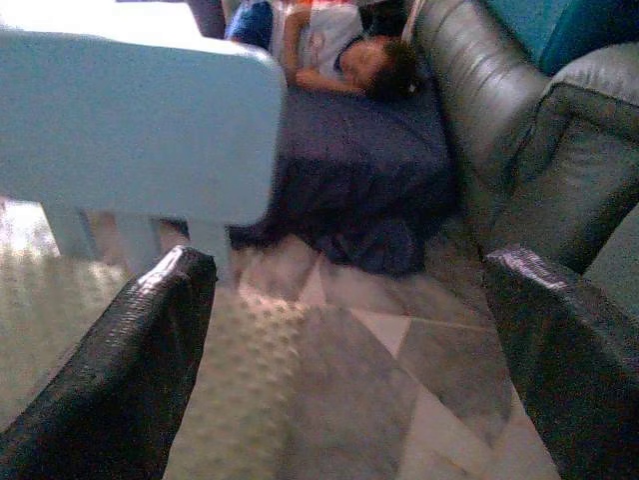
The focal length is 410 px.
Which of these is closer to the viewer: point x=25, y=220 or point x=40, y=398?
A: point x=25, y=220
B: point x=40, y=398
B: point x=40, y=398
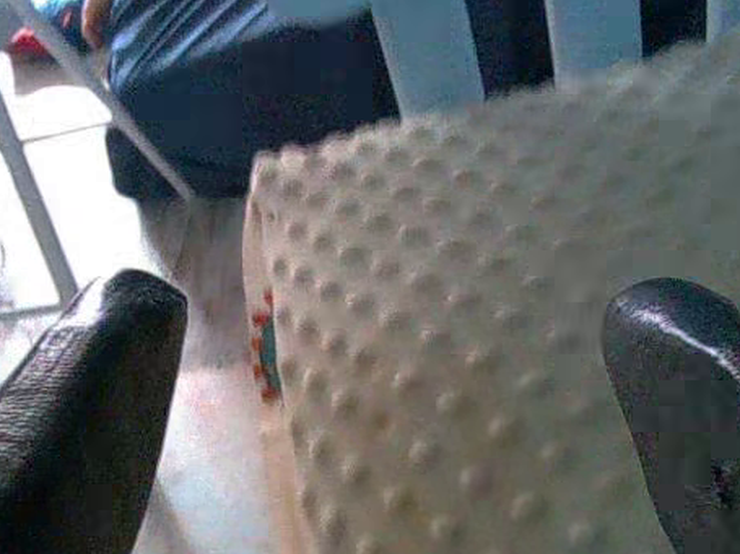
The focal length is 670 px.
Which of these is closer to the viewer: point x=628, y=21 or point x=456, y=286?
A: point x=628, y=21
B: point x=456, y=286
B: point x=456, y=286
